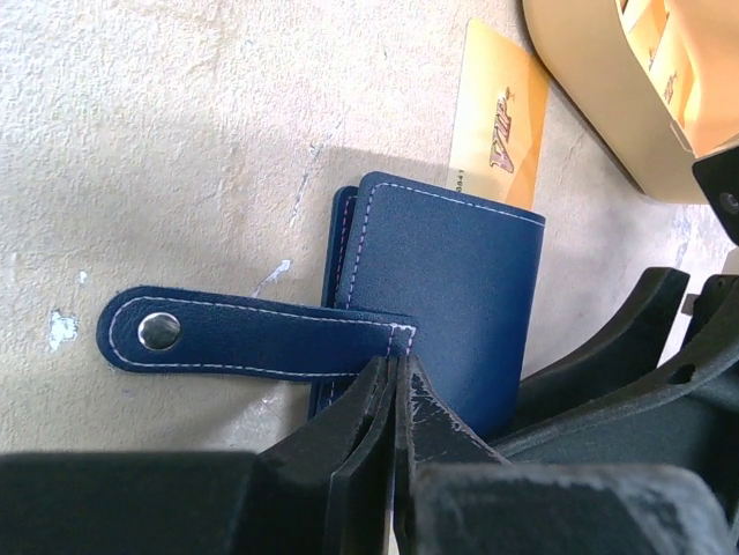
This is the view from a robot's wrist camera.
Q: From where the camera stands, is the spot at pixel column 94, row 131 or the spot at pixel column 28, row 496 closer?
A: The spot at pixel column 28, row 496 sits closer.
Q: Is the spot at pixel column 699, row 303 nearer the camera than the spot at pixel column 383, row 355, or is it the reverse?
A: The spot at pixel column 383, row 355.
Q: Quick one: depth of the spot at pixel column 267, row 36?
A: Close to 138 mm.
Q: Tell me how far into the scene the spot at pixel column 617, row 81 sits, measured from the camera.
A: Close to 189 mm.
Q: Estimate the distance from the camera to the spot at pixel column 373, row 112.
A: 161 mm from the camera.
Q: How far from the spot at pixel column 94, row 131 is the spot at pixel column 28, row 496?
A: Estimated: 105 mm.
